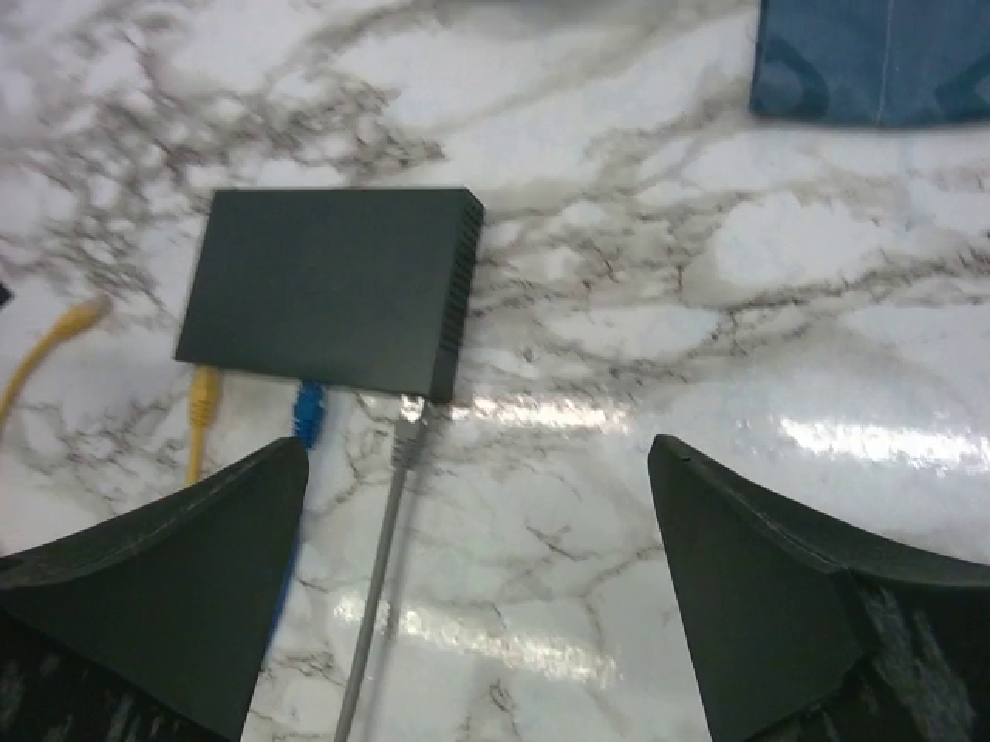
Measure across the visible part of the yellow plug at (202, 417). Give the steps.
True span: about 5.4 cm
Edges: (201, 463), (205, 367)
Span in pixels = sqrt((205 - 201)^2 + (463 - 367)^2) = 96 px
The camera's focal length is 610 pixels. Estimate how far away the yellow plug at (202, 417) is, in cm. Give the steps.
Depth = focal length * true span / span in pixels = 610 * 5.4 / 96 = 34.3 cm
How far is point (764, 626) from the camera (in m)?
0.09
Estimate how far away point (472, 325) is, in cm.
29.7
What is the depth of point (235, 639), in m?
0.11
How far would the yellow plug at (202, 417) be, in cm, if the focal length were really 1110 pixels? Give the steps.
Depth = focal length * true span / span in pixels = 1110 * 5.4 / 96 = 62.4 cm
